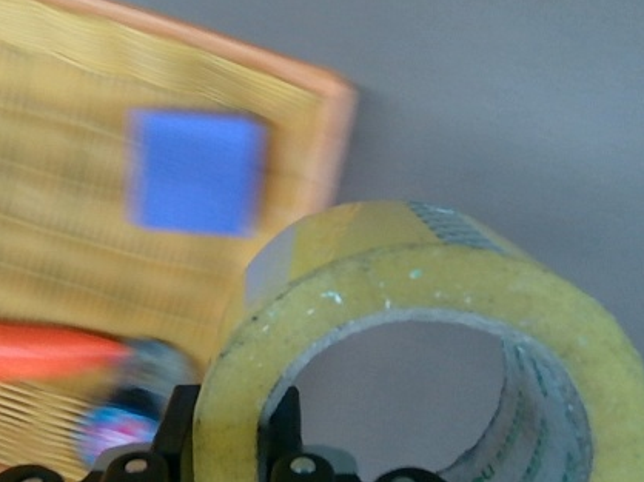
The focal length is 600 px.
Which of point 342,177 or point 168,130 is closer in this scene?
point 168,130

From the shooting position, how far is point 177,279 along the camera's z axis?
1.226 ft

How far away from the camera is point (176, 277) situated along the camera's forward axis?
1.225 feet

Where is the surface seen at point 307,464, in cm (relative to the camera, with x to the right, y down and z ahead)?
(-0.3, 4.4, 12.0)

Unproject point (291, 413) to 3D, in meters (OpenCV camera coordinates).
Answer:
(-0.007, 0.041, 0.144)

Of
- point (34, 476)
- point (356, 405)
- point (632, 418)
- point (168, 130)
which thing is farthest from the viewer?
point (356, 405)

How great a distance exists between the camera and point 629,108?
37.7cm

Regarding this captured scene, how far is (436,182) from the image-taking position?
1.237ft

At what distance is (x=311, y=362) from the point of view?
0.403 m

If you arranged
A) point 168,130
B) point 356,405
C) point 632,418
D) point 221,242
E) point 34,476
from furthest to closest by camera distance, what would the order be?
point 356,405
point 221,242
point 168,130
point 632,418
point 34,476

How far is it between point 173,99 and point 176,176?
7.3 centimetres

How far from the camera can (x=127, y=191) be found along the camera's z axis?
35.8 centimetres

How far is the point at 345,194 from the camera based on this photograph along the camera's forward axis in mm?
373

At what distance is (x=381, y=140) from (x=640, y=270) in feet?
0.631

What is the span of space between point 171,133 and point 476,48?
0.190 meters

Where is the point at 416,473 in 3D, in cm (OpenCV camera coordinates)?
(1.8, 4.4, 11.6)

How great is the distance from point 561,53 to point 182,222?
24.6 centimetres

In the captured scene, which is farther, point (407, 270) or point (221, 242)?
point (221, 242)

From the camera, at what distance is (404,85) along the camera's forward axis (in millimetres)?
360

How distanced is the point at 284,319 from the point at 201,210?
0.598 feet

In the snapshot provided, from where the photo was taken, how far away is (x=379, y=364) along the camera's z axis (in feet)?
1.338

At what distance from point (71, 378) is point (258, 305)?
0.298m

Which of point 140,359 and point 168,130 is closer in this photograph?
point 168,130
